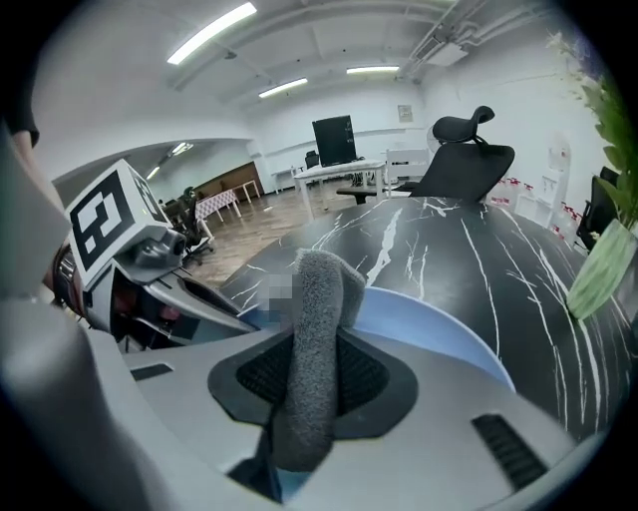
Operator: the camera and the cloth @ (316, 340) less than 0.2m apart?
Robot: yes
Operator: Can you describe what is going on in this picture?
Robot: A wide-angle camera looks out over a gripper with a soft grey item between its jaws, above a light blue dish. Another device with a black-and-white marker cube is on the left, and a vase with green leaves is on the right. Behind them is a white-walled room with a black office chair, a white desk and a dark screen.
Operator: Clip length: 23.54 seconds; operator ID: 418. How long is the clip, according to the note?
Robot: The clip is 23.54 seconds long.
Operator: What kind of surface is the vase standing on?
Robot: A black tabletop with white marble-like veins
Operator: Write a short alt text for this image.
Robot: A gripper holds a fuzzy grey item over a blue dish on a black marble-patterned table.
